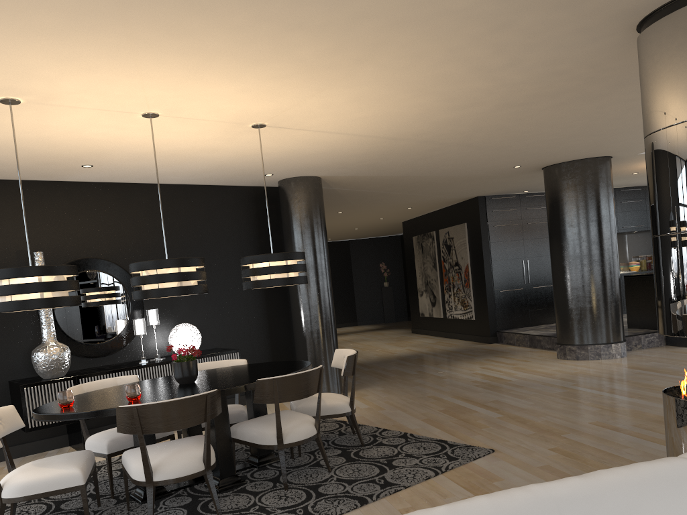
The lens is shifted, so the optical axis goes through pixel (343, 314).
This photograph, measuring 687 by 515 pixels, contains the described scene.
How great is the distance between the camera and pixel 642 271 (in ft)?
39.4

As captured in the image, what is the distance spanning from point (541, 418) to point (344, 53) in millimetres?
3567

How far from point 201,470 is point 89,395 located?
46.4 inches

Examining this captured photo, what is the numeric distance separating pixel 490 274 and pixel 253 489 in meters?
7.82

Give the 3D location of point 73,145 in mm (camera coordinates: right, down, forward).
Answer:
(-2215, -1387, 4858)

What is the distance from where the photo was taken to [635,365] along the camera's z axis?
7421mm

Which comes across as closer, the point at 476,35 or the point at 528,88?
the point at 476,35

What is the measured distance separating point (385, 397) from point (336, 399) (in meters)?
2.12

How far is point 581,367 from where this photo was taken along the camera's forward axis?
7.65 metres

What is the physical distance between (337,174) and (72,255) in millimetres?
3171

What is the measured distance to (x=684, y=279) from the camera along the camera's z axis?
3.31 m

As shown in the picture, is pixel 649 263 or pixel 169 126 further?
pixel 649 263

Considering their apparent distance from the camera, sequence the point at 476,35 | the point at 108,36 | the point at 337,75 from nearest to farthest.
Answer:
the point at 108,36 < the point at 476,35 < the point at 337,75

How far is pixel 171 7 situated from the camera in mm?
2733

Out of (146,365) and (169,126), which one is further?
(146,365)

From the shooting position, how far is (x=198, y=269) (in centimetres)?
705

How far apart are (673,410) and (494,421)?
2.03 meters

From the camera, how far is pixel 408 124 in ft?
17.3

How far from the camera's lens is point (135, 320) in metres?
6.23

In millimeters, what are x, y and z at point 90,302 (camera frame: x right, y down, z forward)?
(-2675, -129, 6272)

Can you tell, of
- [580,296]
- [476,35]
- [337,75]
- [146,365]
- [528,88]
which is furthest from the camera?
[580,296]

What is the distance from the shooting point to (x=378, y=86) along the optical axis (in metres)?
4.14

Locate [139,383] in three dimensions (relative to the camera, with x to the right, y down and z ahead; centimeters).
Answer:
(-160, 54, 464)
